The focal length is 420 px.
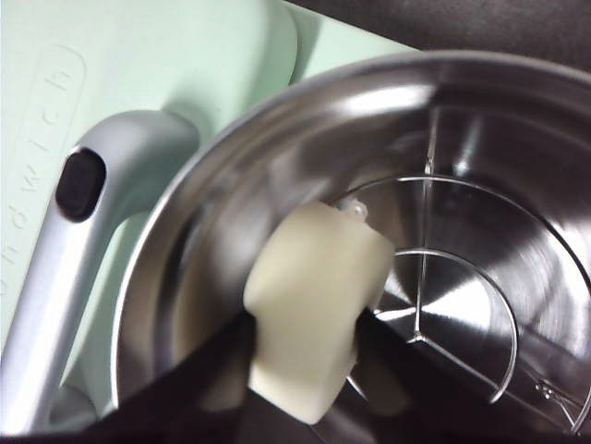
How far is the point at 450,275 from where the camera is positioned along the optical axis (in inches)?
5.62

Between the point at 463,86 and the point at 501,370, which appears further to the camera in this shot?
the point at 501,370

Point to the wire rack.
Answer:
[434, 306]

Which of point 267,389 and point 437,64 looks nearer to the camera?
point 437,64

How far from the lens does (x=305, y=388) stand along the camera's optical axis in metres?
0.11

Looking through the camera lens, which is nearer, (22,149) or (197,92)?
(197,92)

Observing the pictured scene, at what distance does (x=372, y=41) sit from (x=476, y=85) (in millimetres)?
66

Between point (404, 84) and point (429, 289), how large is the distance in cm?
7.7

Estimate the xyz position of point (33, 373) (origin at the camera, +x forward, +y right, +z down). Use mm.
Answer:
(139, -90, 51)

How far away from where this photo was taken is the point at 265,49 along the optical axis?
148mm

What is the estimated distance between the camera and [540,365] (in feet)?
0.46

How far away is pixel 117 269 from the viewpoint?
0.514ft

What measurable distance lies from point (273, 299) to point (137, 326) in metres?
0.04

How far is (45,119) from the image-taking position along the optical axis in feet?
0.55

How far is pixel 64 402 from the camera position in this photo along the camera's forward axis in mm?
166

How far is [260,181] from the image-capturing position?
117 millimetres

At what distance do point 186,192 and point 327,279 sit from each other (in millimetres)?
41

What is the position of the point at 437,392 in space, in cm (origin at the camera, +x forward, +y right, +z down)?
(7.7, 2.5, 3.2)
